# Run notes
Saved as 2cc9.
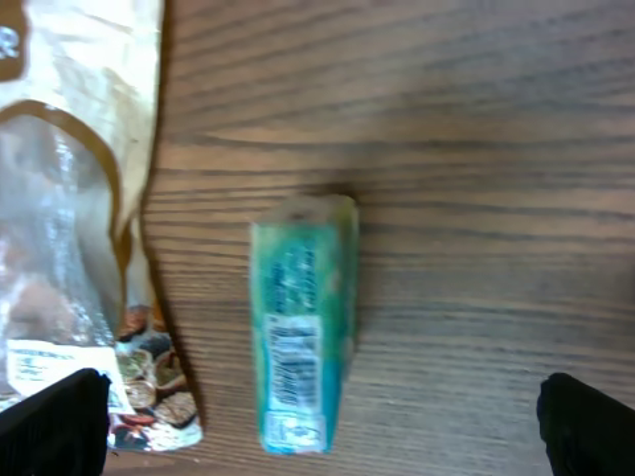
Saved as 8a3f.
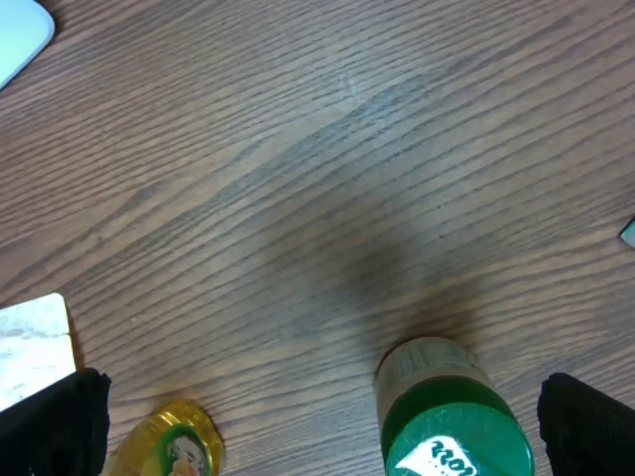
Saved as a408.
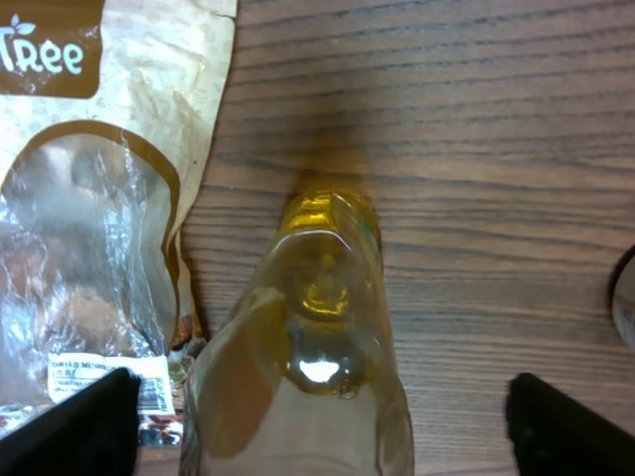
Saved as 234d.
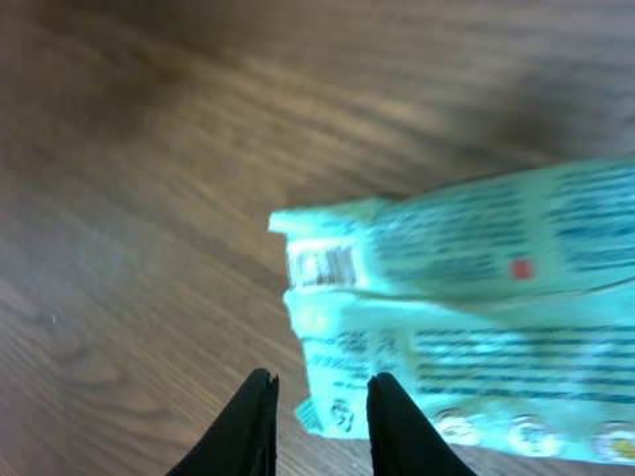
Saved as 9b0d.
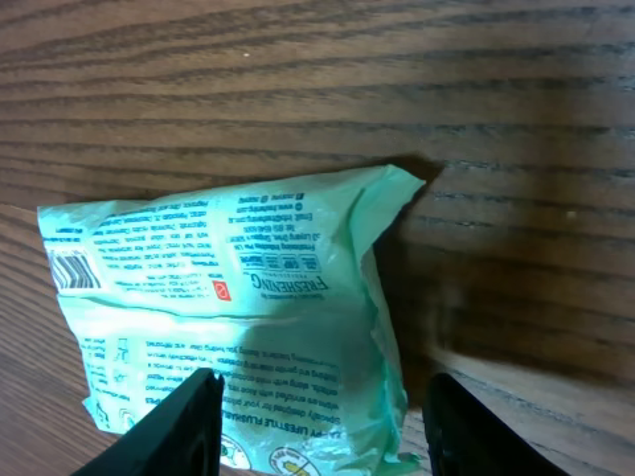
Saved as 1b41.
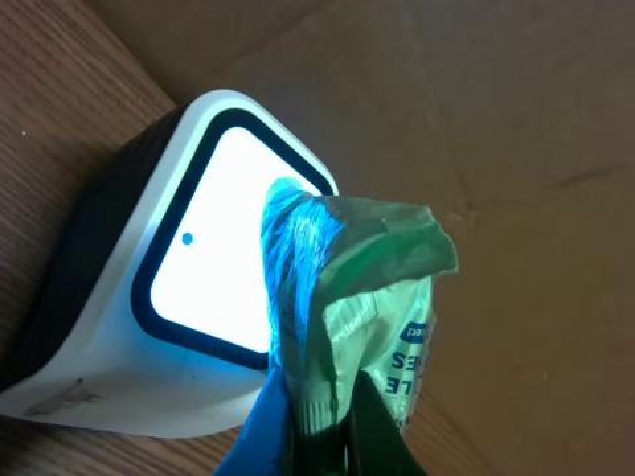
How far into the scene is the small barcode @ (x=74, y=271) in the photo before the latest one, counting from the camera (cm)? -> About 12.5cm.
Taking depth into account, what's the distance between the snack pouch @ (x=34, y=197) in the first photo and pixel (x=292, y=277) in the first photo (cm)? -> About 11.7cm.
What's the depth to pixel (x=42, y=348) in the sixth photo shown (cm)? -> About 13.0cm.
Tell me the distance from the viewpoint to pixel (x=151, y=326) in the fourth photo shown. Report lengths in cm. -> About 20.6cm.
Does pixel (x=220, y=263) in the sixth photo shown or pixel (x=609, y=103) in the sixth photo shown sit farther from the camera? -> Pixel (x=609, y=103) in the sixth photo shown.
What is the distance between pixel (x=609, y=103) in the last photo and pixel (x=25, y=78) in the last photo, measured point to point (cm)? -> About 25.9cm.
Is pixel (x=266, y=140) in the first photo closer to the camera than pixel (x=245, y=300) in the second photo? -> Yes.
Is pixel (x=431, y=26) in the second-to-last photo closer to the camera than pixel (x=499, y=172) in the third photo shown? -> Yes.
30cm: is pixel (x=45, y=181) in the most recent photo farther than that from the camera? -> No.
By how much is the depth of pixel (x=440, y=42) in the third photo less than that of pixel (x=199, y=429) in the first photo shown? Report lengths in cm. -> 4.0cm.
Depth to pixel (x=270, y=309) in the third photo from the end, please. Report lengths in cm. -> About 17.2cm.
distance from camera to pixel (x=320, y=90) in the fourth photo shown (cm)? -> About 15.1cm.
